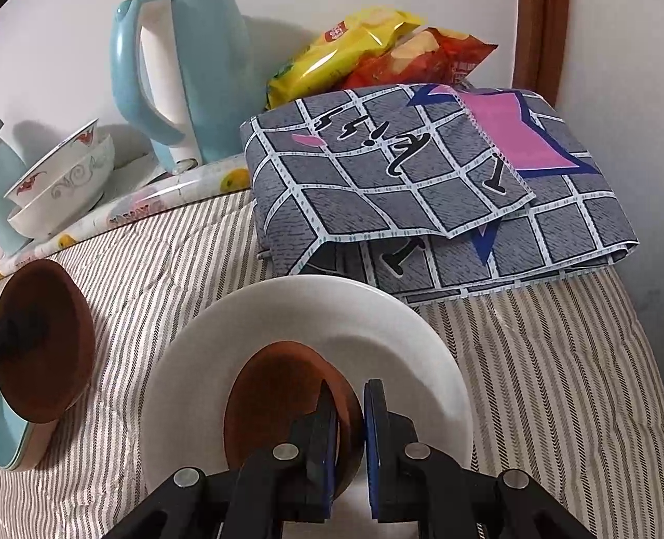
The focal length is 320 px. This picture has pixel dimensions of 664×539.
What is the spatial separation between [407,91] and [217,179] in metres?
0.174

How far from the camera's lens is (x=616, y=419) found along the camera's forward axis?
0.113 m

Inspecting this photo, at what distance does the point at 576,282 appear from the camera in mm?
174

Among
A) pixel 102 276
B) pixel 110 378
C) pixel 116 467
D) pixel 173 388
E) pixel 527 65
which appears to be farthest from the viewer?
pixel 527 65

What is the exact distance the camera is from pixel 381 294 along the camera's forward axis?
0.120 m

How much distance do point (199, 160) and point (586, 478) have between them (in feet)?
1.277

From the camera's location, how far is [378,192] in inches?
7.35

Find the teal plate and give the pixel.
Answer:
[2,422]

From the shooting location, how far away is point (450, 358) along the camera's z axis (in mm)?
100

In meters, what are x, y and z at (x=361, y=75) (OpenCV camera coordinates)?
(0.025, -0.192, 0.273)

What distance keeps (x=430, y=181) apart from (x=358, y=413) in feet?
0.510

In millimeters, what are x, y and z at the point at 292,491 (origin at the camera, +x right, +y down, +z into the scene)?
(-10, 52, 63)

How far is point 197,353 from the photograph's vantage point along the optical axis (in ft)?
0.405

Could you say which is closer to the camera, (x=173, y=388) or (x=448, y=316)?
(x=173, y=388)

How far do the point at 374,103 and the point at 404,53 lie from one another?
63 mm

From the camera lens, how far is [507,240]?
0.607 feet

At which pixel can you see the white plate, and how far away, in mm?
[376,328], 123 mm

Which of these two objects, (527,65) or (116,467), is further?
(527,65)

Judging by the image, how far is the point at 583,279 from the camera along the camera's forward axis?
0.175 metres
